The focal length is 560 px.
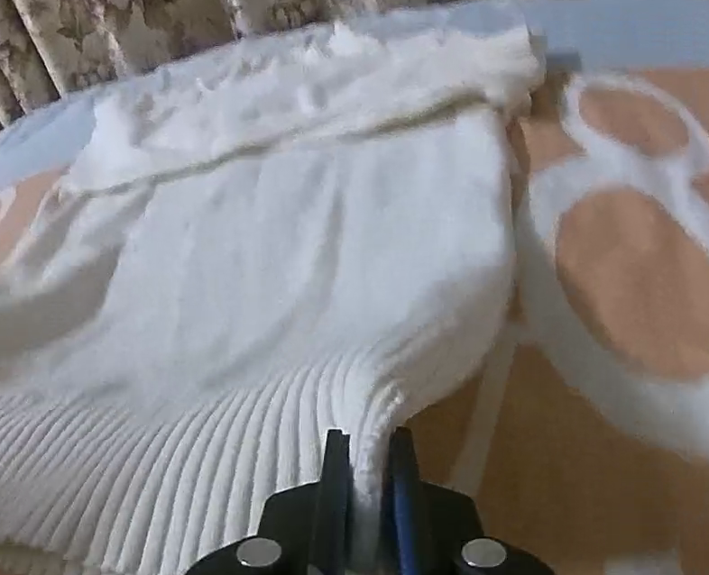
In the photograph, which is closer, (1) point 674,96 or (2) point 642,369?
(2) point 642,369

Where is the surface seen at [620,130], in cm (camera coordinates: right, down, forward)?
(17.0, -10.2, 31.9)

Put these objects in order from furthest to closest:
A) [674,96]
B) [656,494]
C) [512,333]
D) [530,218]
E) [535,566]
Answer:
[674,96] → [530,218] → [512,333] → [656,494] → [535,566]

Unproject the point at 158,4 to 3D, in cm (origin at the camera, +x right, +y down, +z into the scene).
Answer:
(-32.3, -46.8, 79.4)

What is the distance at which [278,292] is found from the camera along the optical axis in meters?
0.272

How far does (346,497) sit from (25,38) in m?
1.061

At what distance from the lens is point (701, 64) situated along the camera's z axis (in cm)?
36.9

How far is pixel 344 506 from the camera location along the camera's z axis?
9.5 centimetres

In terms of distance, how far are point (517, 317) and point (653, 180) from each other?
0.127 metres

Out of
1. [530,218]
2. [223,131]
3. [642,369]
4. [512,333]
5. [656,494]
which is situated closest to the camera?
[656,494]

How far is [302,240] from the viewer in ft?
0.980

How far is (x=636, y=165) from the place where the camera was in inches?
11.37

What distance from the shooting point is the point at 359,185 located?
1.068 ft

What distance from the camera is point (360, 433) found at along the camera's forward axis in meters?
0.117

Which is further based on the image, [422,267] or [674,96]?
[674,96]

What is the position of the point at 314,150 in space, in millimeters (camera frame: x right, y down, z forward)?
(-27, -93, 369)

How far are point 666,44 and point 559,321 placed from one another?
13.76 inches

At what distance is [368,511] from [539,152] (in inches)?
10.85

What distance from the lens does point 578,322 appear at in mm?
223

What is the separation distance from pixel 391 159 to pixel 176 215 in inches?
5.71

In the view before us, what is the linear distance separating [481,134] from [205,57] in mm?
439

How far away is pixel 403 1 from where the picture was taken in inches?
28.14

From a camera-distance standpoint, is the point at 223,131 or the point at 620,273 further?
the point at 223,131
